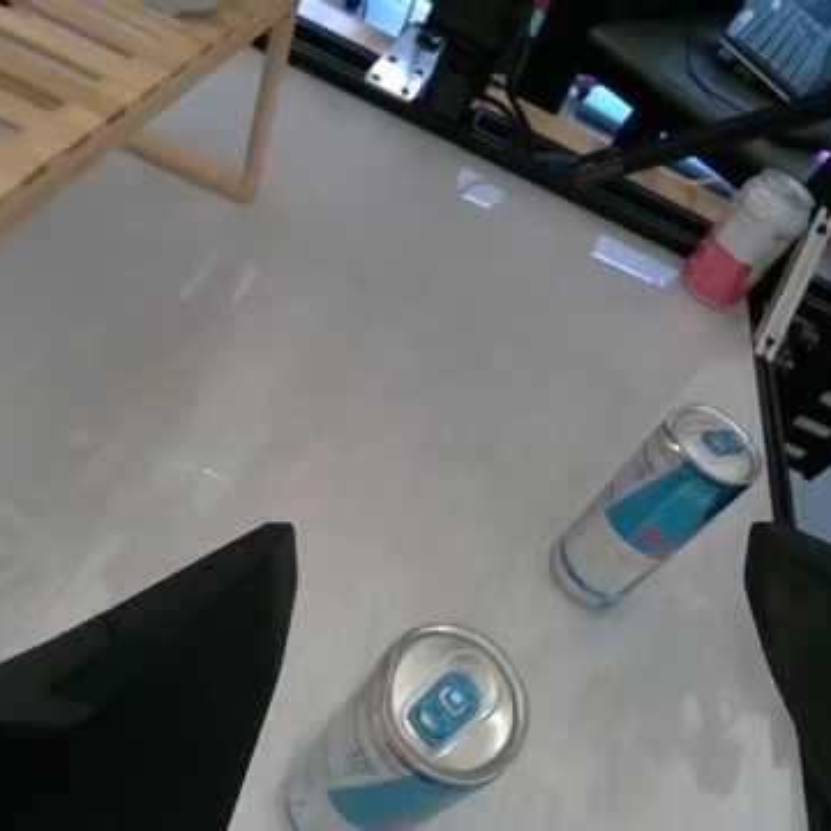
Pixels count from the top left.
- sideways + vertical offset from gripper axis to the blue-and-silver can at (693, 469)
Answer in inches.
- Right 4.2in and down 3.4in
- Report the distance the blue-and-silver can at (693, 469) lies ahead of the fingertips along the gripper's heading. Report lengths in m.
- ~0.230m
